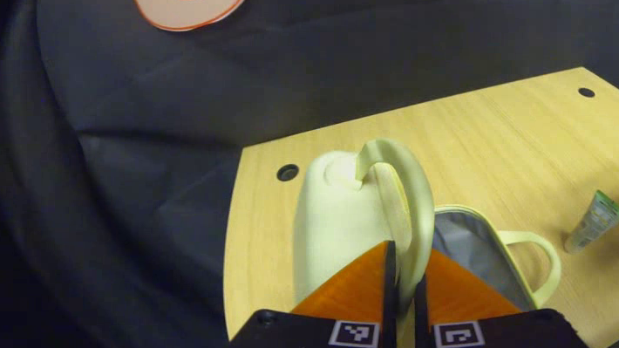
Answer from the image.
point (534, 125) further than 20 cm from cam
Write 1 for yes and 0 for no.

1

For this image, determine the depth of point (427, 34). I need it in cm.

Approx. 48.6 cm

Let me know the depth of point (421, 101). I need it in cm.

Approx. 65.6 cm

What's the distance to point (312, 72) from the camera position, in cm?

Approx. 58.1 cm

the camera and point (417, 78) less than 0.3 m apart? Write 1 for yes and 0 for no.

0

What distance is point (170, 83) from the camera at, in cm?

Approx. 57.6 cm

